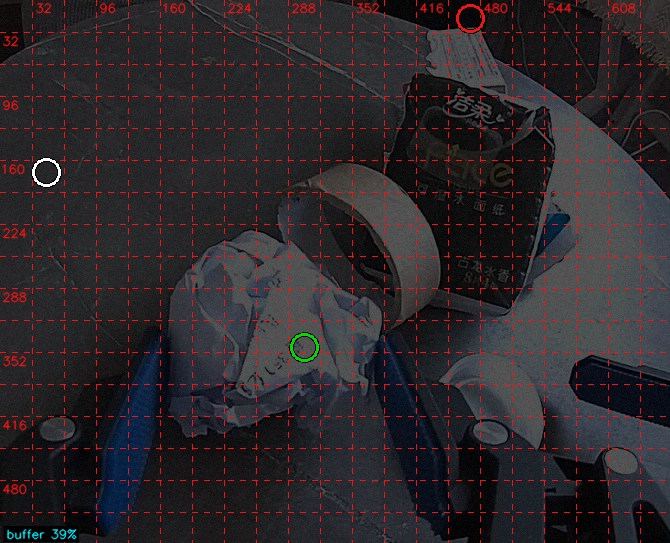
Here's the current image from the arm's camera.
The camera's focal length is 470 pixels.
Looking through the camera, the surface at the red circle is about 1.49 m away.
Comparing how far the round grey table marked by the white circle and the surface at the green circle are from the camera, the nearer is the surface at the green circle.
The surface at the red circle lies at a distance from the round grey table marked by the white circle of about 1.71 m.
